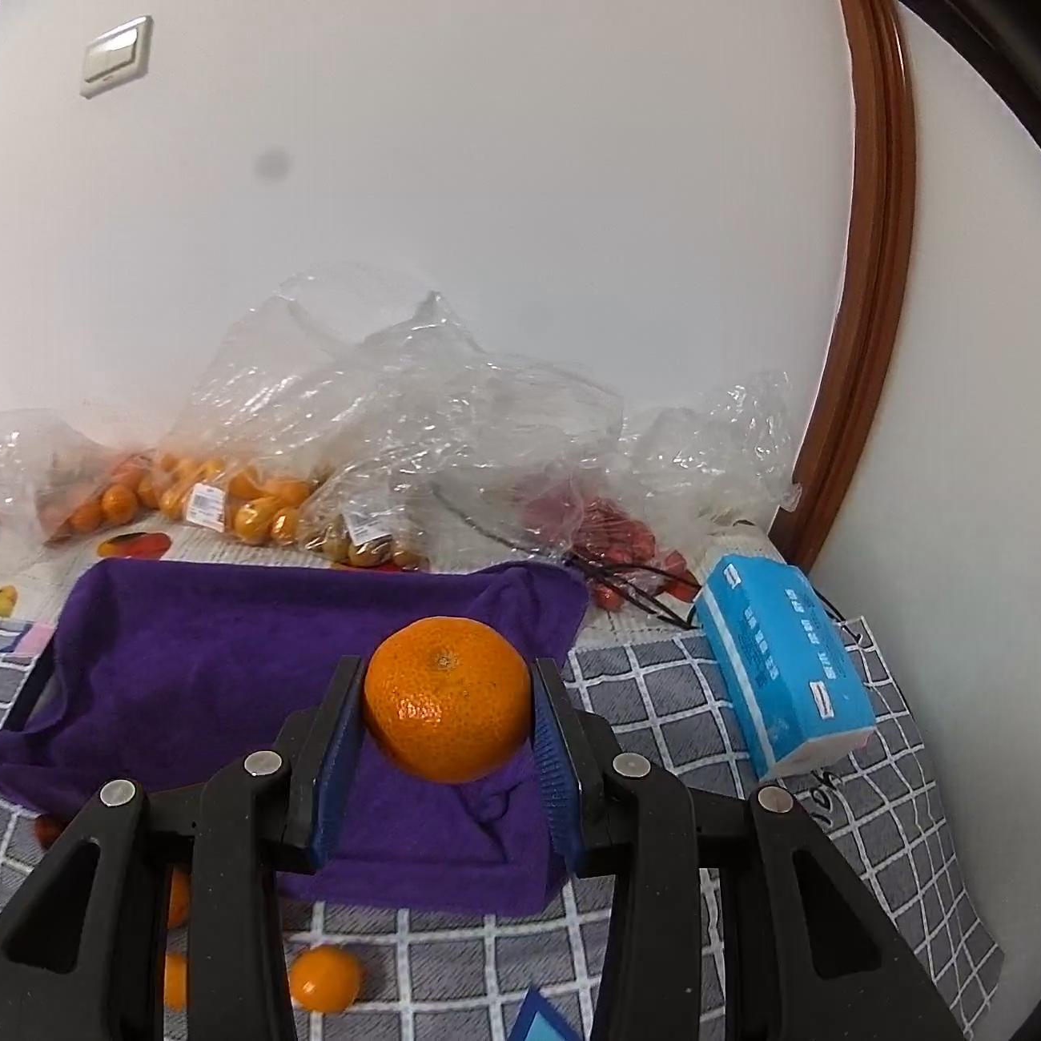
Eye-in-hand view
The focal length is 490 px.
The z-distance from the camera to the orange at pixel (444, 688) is 9.9 cm.
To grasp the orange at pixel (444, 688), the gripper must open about 3.6 cm.
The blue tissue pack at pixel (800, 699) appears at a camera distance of 22.2 cm.
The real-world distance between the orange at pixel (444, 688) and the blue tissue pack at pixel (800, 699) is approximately 24.6 cm.
